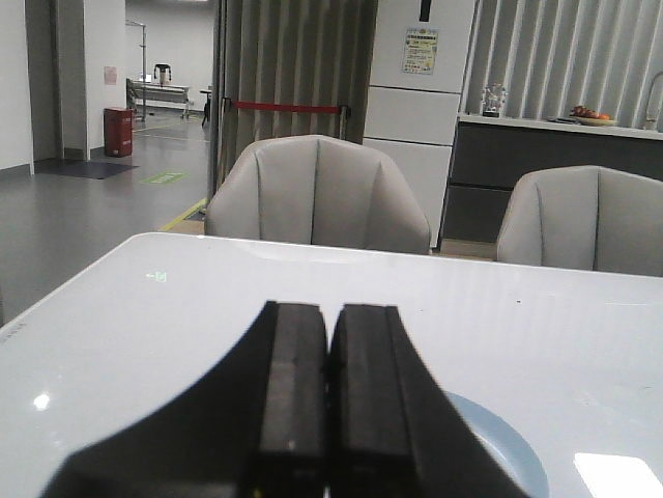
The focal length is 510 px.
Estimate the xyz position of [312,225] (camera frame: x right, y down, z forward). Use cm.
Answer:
(-4.8, -0.1, 122.0)

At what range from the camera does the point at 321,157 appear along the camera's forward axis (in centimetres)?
122.4

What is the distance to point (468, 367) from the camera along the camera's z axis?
0.545m

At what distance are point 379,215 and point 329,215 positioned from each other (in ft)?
0.403

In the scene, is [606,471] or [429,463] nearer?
[429,463]

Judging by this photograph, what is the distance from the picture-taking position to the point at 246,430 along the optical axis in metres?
0.073

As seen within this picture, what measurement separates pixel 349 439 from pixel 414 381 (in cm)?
1.8

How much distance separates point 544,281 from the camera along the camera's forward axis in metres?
0.843

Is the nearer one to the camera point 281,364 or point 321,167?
point 281,364

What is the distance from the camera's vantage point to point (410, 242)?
1119mm

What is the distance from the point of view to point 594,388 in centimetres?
52.8

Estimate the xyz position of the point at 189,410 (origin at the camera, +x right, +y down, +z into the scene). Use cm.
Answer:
(-2.1, 2.7, 7.5)

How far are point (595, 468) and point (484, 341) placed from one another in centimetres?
20.8

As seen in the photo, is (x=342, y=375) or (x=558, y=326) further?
(x=558, y=326)

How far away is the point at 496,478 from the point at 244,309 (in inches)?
22.95

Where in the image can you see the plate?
(497, 451)

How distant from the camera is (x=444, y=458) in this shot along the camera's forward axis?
2.81 inches

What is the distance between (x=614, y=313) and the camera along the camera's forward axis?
0.733 m
